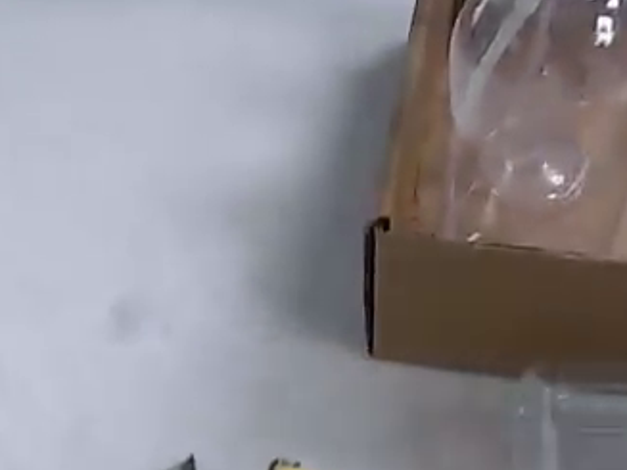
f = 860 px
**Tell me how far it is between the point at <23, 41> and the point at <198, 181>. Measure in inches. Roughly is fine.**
I'd say 4 in.

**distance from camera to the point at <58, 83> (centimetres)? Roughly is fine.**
That's 32 cm.

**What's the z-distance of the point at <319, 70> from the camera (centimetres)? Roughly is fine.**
It's about 32 cm away.

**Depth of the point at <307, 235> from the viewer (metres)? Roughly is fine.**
0.26 m from the camera.

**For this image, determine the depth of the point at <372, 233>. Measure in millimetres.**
I'd say 200 mm.

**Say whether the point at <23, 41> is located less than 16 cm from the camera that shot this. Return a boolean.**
False

